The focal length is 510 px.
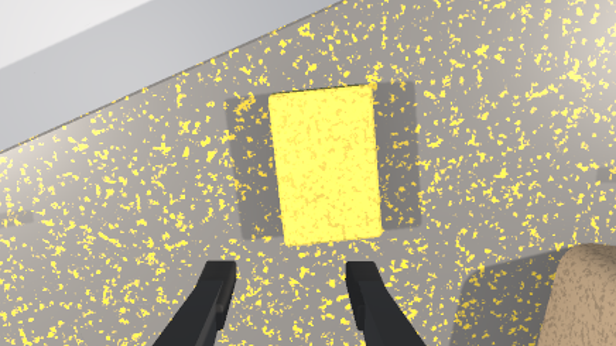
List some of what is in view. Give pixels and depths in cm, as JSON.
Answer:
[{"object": "sponge", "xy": [327, 164], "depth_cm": 33.0}]

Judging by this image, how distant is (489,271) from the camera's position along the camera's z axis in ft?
1.264

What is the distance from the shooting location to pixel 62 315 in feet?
1.250

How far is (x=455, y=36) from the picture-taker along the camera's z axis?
1.150ft

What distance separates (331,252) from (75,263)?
18.9cm

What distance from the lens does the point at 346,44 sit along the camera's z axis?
349mm

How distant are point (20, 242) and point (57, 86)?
74.1cm

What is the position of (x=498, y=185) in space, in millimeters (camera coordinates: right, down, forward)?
(139, 9, 372)

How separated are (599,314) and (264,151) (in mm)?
247

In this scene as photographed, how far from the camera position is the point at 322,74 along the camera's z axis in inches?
13.88

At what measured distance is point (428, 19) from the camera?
0.348 m

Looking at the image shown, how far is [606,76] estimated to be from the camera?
35.9 centimetres

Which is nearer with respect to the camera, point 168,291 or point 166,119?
point 166,119

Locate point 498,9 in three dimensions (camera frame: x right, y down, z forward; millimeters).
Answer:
(129, -111, 348)

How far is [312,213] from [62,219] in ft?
0.602

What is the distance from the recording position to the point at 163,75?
1.016 meters
